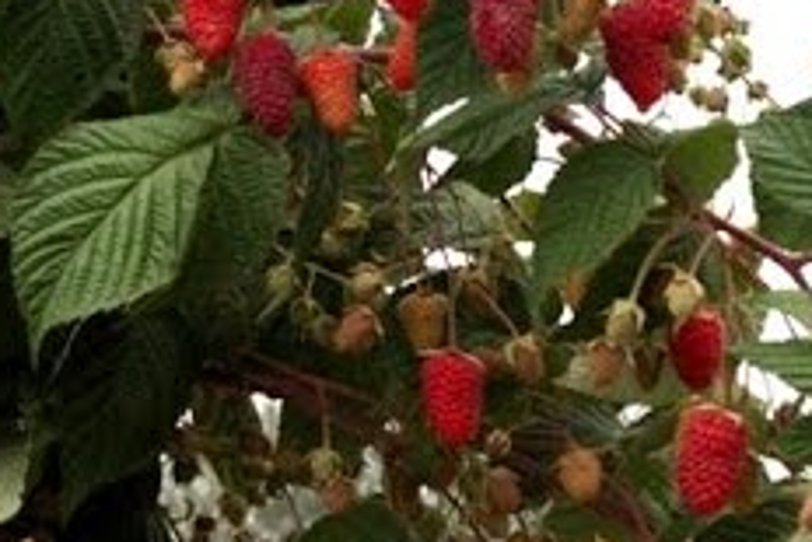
the surface at [278, 344] to the green leaf at pixel [113, 211] depth separation (centimeters):
21.8
the surface at [425, 505] z-depth (centimeters):
134.5
the surface at [498, 1] distance from viewpoint (centimeters):
109.3
the surface at [68, 197] range from camera (centimeters):
114.9
3D distance between the surface at [68, 197] and the surface at [498, 1] (centimeters):
14.5
point-to-point distance the surface at [278, 344]–the green leaf at pixel [113, 211] (centimeters):
22.2
